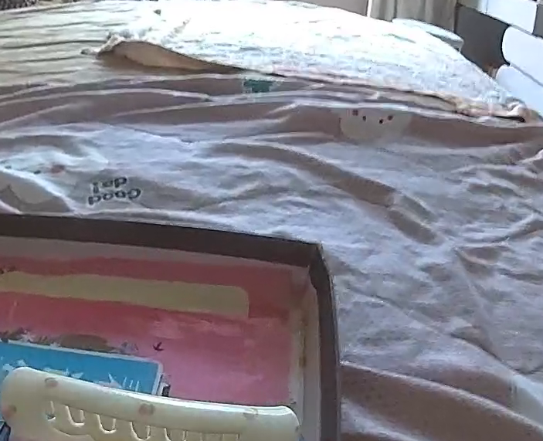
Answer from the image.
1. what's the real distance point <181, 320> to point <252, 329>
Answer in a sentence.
From point <181, 320> to point <252, 329> it is 0.042 metres.
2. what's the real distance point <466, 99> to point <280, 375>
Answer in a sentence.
From point <466, 99> to point <280, 375> it is 0.703 metres.
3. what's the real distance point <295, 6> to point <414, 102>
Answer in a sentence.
From point <295, 6> to point <414, 102> it is 1.051 metres.
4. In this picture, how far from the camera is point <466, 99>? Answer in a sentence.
Looking through the camera, point <466, 99> is about 0.775 metres away.
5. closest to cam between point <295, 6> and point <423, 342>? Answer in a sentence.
Of point <295, 6> and point <423, 342>, nearest the camera position is point <423, 342>.
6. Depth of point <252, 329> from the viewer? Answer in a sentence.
The range from the camera to point <252, 329> is 0.268 metres.
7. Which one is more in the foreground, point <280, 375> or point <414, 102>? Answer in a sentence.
Point <280, 375> and point <414, 102> differ in depth, and the closer of them is point <280, 375>.
